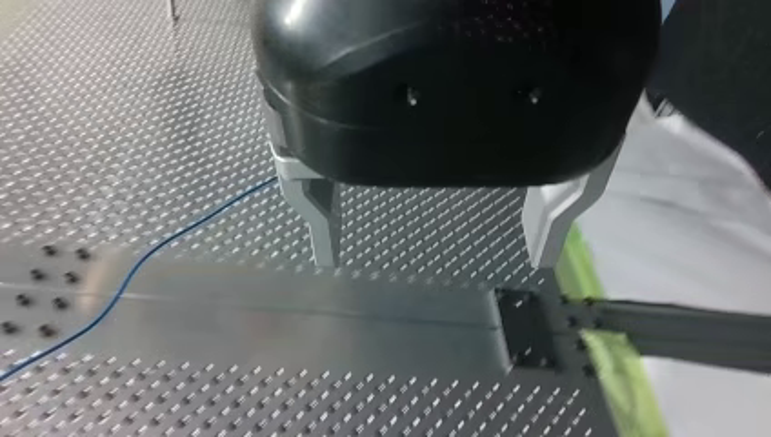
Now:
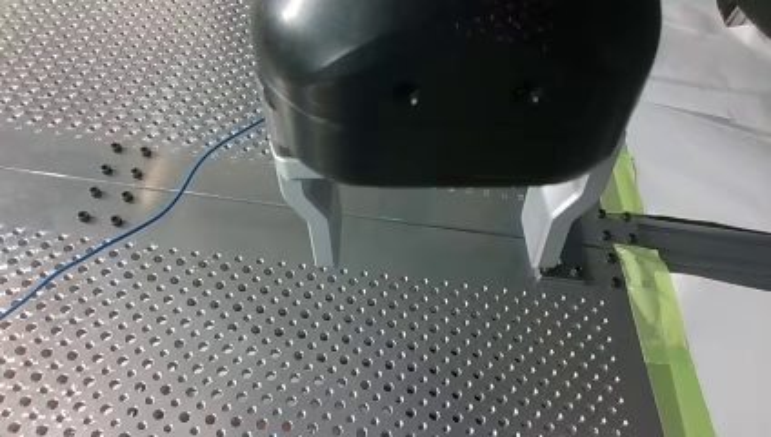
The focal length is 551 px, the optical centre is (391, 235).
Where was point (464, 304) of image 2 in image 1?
[435, 403]
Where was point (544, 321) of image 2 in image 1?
[520, 416]
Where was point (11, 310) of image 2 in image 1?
out of view
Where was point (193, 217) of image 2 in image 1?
[133, 322]
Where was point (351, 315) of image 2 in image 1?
[313, 423]
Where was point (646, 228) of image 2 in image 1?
[609, 313]
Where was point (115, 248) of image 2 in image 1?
[42, 362]
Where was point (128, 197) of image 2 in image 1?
[59, 304]
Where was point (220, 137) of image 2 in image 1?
[164, 235]
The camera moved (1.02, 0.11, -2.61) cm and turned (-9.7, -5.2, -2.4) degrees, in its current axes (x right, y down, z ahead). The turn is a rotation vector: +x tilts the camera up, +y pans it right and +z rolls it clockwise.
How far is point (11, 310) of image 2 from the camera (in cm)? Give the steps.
Match in image 1: out of view, so can't triangulate
Estimated depth: about 45.6 cm
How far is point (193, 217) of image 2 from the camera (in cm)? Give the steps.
Match in image 1: (133, 322)
Lens distortion: small
With the camera's turn undone = (133, 322) rotated by (9.7, 5.2, 2.4) degrees = (193, 217)
Disparity in x = 193 - 193 = 0 px, too small to triangulate
Estimated depth: about 54.8 cm
